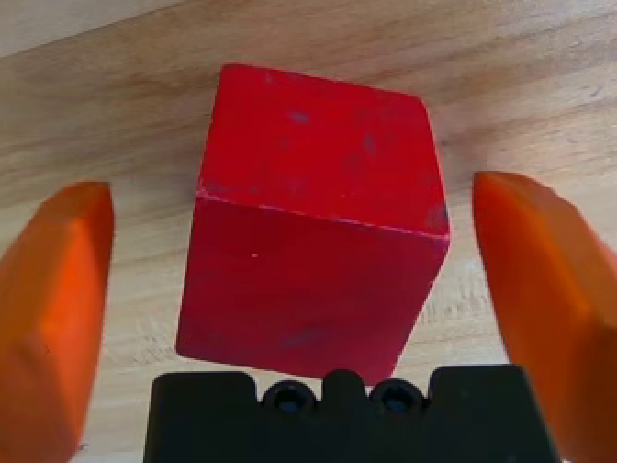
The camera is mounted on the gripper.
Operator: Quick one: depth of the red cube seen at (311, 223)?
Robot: 11.2 cm
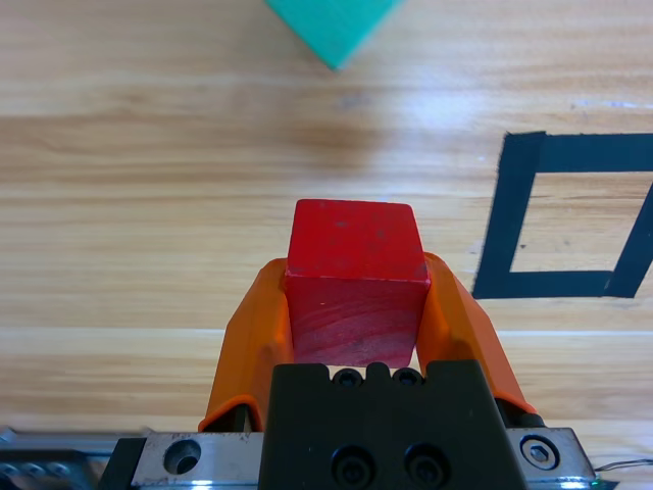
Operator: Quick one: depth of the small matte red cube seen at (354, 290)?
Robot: 11.7 cm
